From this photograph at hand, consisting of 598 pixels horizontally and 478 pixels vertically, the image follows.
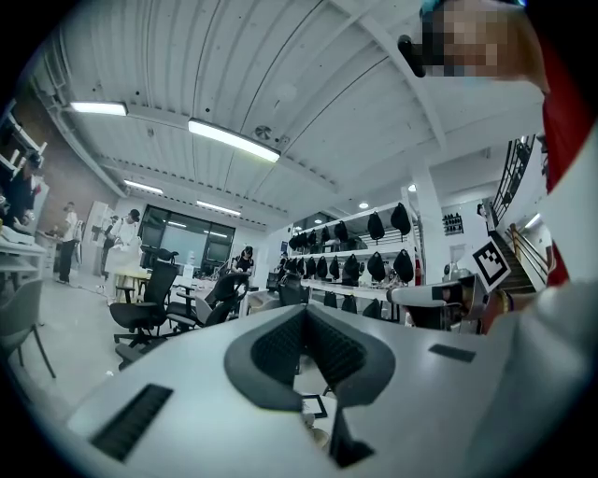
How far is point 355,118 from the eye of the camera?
1.317m

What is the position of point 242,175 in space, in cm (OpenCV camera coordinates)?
(-121.8, -126.0, 264.3)

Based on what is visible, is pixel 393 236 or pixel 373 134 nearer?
pixel 373 134

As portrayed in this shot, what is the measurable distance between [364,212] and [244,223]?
4.356 metres

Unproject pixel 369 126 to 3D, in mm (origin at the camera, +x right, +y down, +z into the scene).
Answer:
(843, -1378, 1386)

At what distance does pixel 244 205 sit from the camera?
3583mm

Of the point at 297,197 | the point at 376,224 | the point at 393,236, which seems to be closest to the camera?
the point at 376,224

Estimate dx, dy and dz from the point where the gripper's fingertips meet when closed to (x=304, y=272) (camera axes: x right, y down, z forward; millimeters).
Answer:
(30, 491, 2024)

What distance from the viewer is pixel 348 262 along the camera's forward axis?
1.410 m

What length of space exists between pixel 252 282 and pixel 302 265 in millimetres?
3234

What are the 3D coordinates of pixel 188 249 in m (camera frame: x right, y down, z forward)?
(-3.631, 0.409, 3.797)

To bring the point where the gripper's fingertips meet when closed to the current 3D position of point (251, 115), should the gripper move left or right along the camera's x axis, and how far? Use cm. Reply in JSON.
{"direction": "left", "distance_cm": 63.2}

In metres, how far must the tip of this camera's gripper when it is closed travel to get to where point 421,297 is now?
0.140

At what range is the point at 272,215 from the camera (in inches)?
158.97

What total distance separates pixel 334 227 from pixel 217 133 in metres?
1.790

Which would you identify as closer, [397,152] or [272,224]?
[397,152]

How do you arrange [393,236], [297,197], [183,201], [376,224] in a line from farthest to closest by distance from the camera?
[393,236] → [183,201] → [297,197] → [376,224]

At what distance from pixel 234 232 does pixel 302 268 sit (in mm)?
3427

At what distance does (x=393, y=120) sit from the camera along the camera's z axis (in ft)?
3.991

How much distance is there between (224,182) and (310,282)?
9.308ft

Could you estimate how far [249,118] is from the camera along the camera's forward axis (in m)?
1.422

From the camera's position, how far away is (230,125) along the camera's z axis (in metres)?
1.508

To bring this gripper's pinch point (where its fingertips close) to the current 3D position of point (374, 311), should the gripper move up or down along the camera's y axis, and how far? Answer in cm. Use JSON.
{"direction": "down", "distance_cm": 58.5}

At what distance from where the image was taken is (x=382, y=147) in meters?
1.651

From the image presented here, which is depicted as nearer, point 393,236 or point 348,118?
point 348,118

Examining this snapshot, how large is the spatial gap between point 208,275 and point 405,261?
5.131 meters

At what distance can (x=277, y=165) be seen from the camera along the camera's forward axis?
204.9cm
